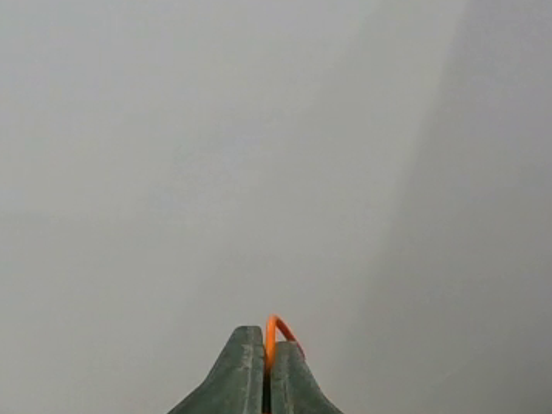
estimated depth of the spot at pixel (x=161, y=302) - 713 mm
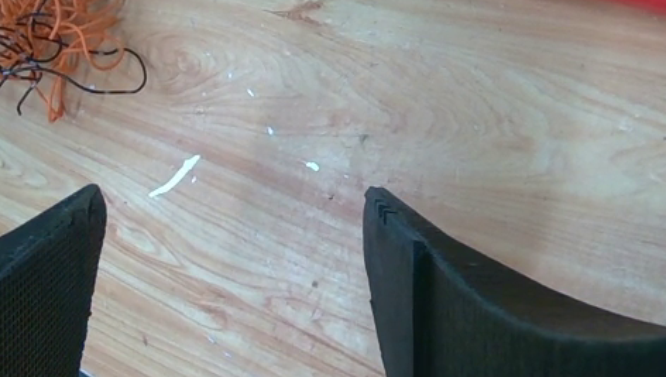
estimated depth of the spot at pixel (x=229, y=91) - 284 mm
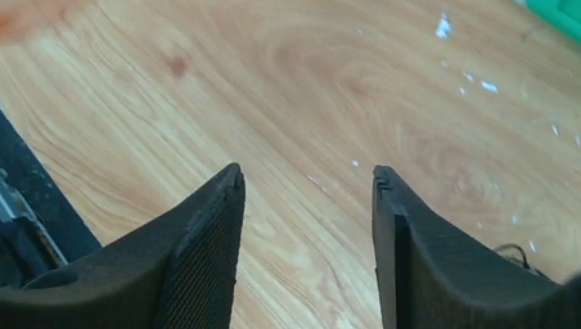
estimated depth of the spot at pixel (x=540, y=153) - 251 mm
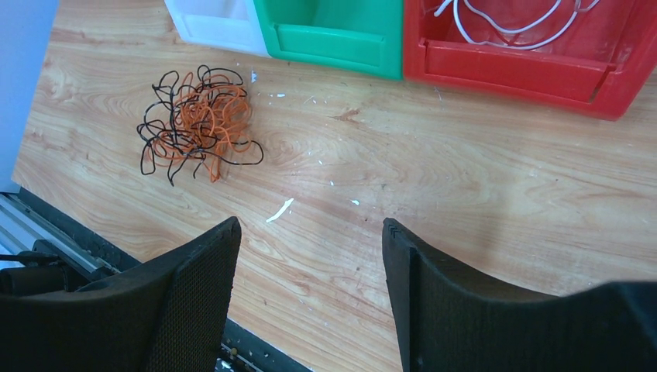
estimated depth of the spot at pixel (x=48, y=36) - 579 mm
